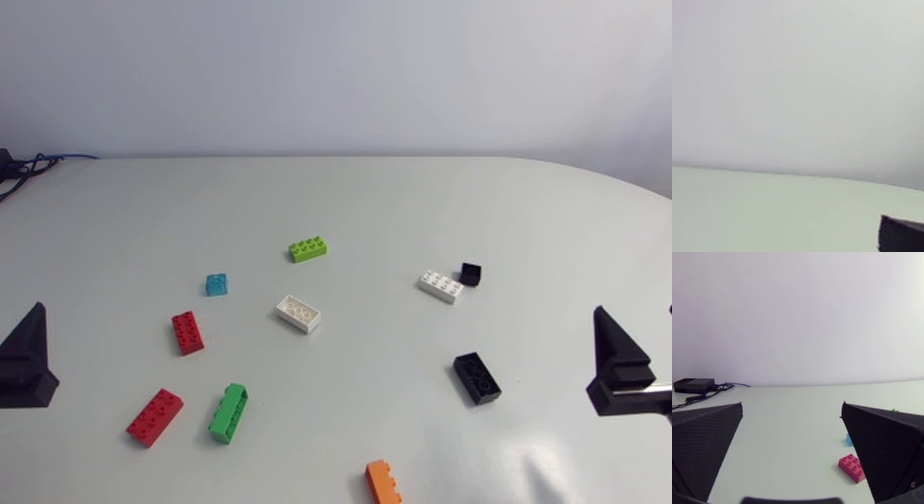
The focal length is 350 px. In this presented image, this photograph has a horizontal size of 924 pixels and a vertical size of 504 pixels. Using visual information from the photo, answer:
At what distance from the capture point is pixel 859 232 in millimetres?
536

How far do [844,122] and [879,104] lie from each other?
3.72 inches

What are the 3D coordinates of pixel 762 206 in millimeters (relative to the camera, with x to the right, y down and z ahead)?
(-61, 140, 601)

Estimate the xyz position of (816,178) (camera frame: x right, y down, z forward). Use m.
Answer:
(0.042, 0.117, 0.783)

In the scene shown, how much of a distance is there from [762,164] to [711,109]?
173 millimetres

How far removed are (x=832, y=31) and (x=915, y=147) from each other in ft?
1.12

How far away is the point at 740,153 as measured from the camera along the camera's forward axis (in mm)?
798

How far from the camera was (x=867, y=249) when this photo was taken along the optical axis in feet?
1.57

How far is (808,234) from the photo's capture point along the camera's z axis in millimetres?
518

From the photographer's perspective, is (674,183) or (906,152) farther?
(906,152)

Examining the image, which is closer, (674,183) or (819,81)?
(674,183)

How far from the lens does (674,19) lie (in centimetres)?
72.7

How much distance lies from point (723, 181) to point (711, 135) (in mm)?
130

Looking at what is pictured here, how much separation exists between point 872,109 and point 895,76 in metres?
0.09

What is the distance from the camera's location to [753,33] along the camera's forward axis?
749 mm

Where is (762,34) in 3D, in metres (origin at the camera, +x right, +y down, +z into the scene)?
(-0.076, -0.200, 0.752)

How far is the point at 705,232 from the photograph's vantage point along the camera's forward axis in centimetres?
48.4

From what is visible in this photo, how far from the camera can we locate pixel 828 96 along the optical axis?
78.9 centimetres

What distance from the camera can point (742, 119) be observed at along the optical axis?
2.570 feet

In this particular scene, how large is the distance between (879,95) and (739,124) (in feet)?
1.08
